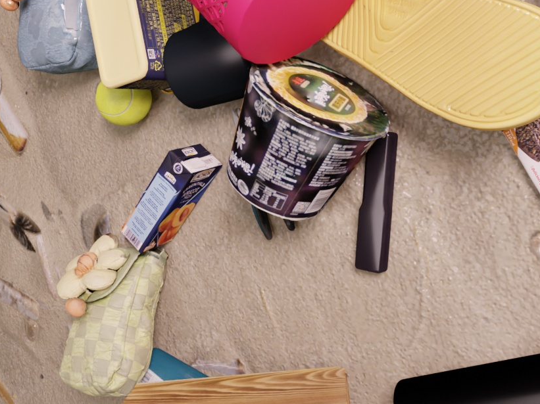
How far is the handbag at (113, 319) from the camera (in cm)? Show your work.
Endpoints: (131, 248), (96, 396)
Actual size ≈ 17.9 cm
Size in pixels = √((131 - 96)² + (396 - 248)²) = 152 px
Focal length ≈ 600 px
Depth = focal length × actual size / size in pixels = 600 × 17.9 / 152 = 70.7 cm
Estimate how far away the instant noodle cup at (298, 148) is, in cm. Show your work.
Endpoints: (346, 76), (241, 196)
Actual size ≈ 14.9 cm
Size in pixels = √((346 - 241)² + (196 - 76)²) = 159 px
Depth = focal length × actual size / size in pixels = 600 × 14.9 / 159 = 56.2 cm
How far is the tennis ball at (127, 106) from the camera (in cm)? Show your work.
Endpoints: (95, 103), (151, 103)
Actual size ≈ 6.7 cm
Size in pixels = 151 - 95 = 56 px
Depth = focal length × actual size / size in pixels = 600 × 6.7 / 56 = 71.8 cm
